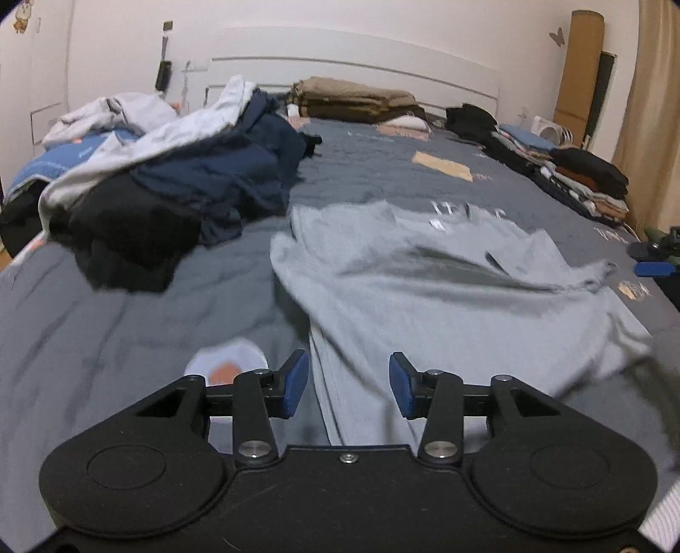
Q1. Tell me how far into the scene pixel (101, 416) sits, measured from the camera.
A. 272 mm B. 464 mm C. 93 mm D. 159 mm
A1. D.

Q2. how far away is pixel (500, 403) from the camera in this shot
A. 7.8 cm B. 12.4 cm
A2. A.

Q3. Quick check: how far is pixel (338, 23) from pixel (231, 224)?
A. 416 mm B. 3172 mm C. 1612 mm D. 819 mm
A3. C.

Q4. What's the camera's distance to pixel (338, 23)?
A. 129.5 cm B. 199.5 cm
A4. A.

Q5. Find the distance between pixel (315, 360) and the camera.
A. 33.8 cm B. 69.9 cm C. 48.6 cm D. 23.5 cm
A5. D.

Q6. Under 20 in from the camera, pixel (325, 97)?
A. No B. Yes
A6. A.

